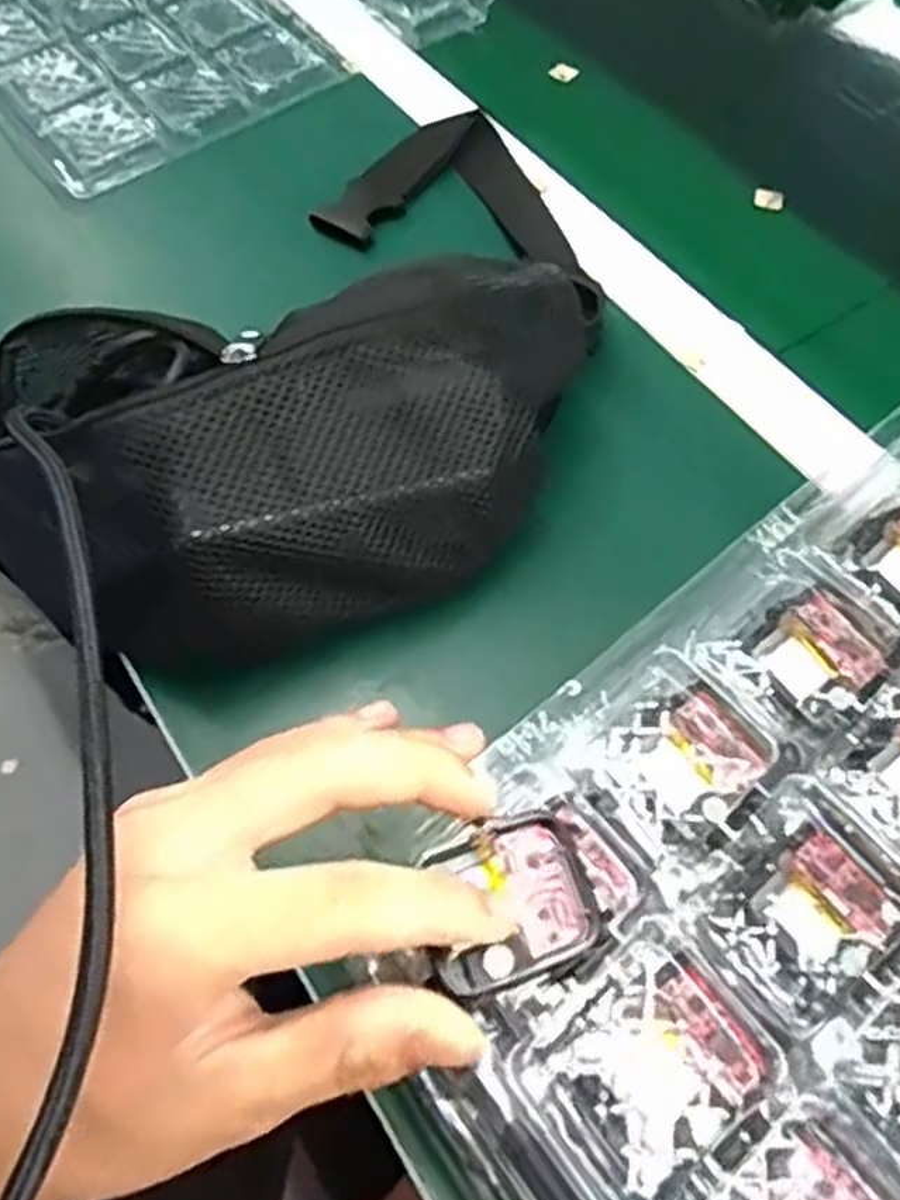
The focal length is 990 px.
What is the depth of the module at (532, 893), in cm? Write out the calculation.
Edge pixels: (423, 979), (601, 914)
Actual span: about 4.8 cm
Span in the image = sqrt((601 - 423)^2 + (979 - 914)^2) = 189 px
Depth = focal length * actual span / span in the image = 990 * 4.8 / 189 = 25.1 cm
